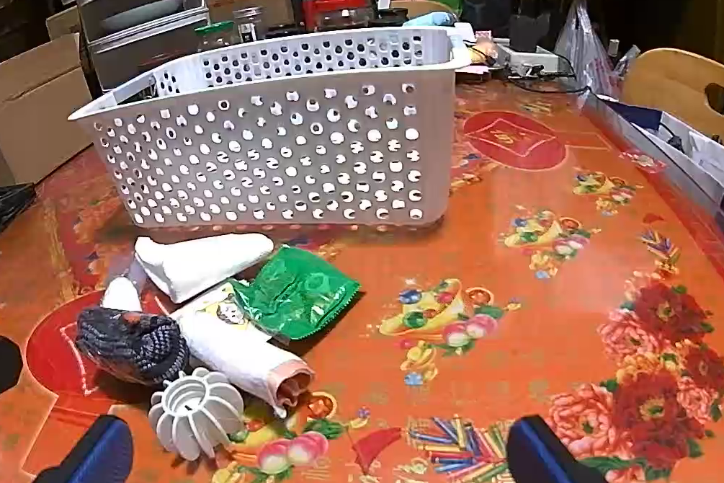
Query: Tell me the width of the green packet in the real world.
Result: 6.3 cm wide.
Query: Looking at this photo, what's the depth of the white basket at (331, 127)?
Result: I'd say 26.0 cm.
Query: I want to know how far the green packet is from the camera.
Result: It's 26.5 cm away.
